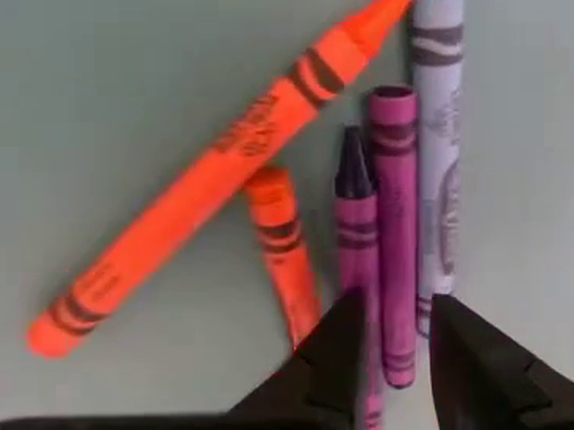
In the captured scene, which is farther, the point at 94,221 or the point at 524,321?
the point at 524,321

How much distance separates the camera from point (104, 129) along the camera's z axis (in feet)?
0.301

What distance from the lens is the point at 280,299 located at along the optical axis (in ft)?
0.399

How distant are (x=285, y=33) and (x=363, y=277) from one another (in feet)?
0.175

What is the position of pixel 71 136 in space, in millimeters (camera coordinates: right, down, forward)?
(-36, -13, 91)

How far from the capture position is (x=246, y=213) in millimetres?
108

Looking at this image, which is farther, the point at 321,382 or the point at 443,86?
the point at 443,86

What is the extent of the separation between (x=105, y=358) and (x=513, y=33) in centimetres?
11.3

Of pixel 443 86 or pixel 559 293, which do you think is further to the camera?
pixel 559 293

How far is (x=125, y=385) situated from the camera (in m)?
0.125

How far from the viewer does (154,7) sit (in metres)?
0.084

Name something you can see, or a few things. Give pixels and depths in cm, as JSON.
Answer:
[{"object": "orange crayon", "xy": [221, 152], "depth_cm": 9.4}]

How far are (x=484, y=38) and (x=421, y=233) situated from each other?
0.140ft

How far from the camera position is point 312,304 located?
0.114 meters

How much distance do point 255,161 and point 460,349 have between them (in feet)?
0.160

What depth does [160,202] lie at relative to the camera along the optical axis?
0.098 meters

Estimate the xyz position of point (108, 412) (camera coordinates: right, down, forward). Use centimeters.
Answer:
(-4.3, 4.8, 12.9)

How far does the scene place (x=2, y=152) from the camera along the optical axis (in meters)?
0.091
